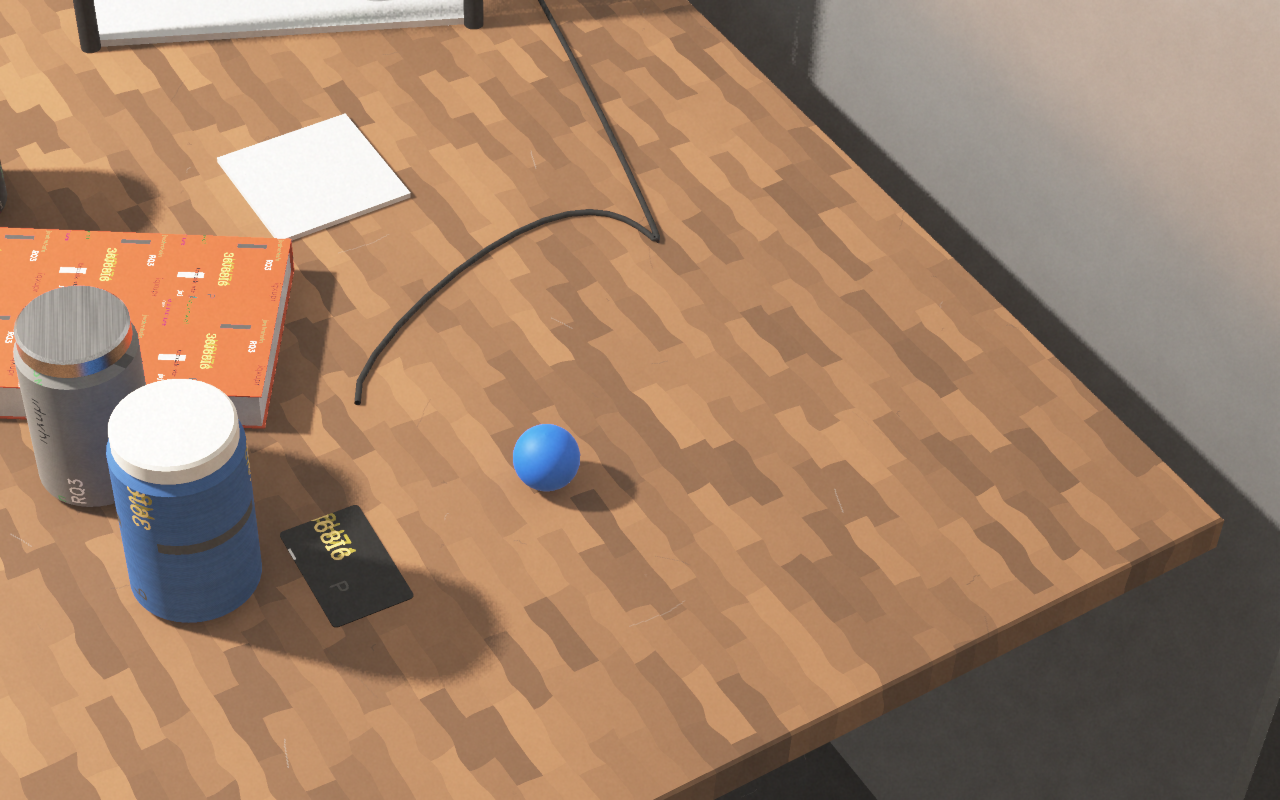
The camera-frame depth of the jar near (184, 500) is 1.38 m.
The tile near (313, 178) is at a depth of 1.75 m.
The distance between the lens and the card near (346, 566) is 1.50 m.
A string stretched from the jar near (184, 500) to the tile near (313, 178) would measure 0.43 m.
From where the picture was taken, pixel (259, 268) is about 1.65 m away.
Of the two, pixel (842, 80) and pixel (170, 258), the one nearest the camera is pixel (170, 258).
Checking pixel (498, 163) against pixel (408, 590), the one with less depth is pixel (408, 590).
